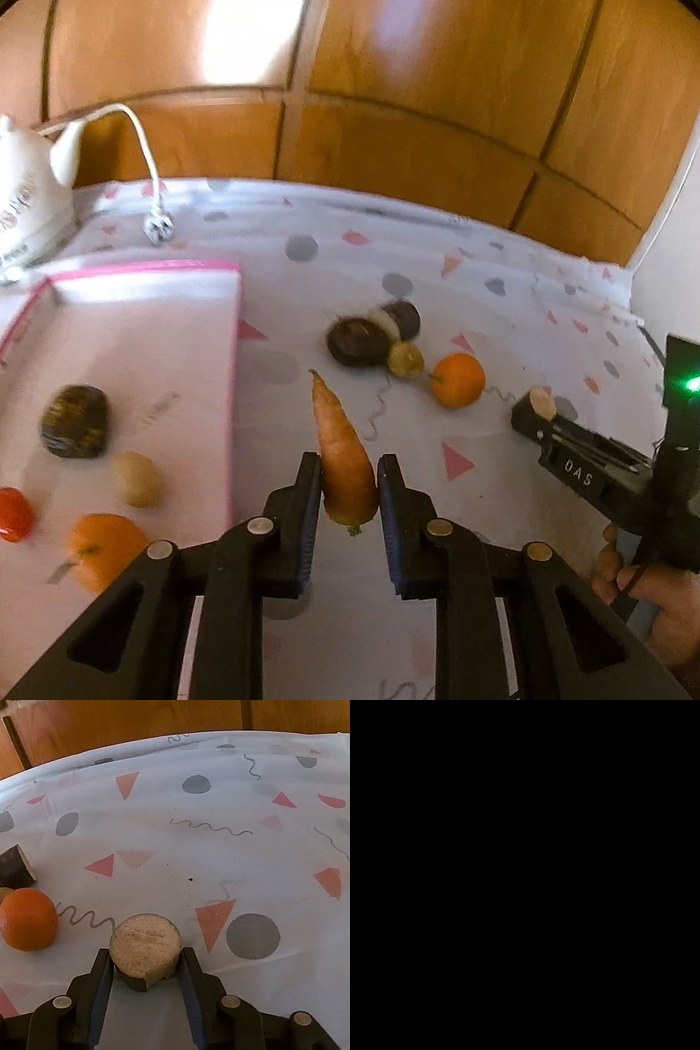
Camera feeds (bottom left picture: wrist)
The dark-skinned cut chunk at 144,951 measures 1.3 inches across.
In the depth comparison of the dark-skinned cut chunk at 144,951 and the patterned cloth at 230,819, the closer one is the dark-skinned cut chunk.
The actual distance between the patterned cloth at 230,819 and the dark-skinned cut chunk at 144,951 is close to 5.6 inches.
